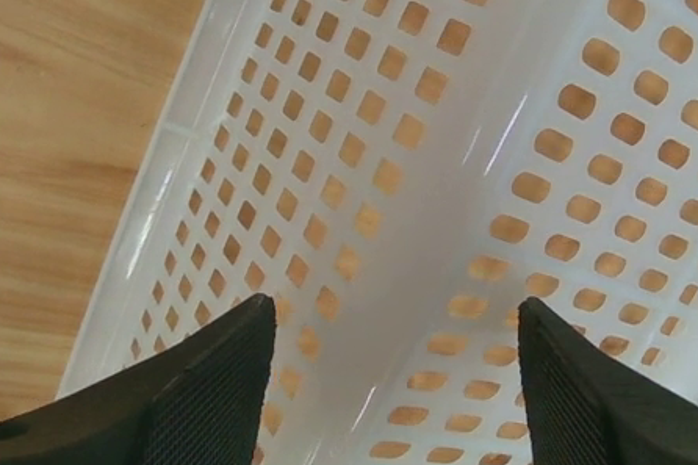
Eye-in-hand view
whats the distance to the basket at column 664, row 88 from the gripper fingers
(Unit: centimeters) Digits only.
7.4

